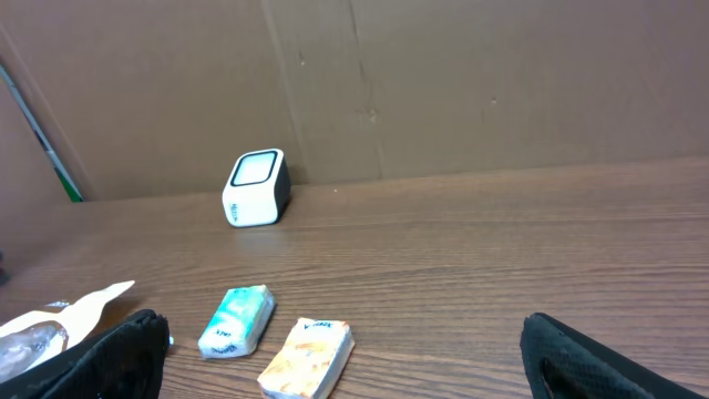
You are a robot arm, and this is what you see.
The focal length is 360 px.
Question: Looking at the image, how far left or right of the fingertips is the packet at 301,372 (mm)?
Answer: left by 39

Question: Looking through the wrist camera, do I go up or down to face the packet at 301,372 head-on?
Answer: down

Question: I need the approach-axis distance from the fingertips to the packet at 301,372. I need it in mm. Digits only.
Answer: 125

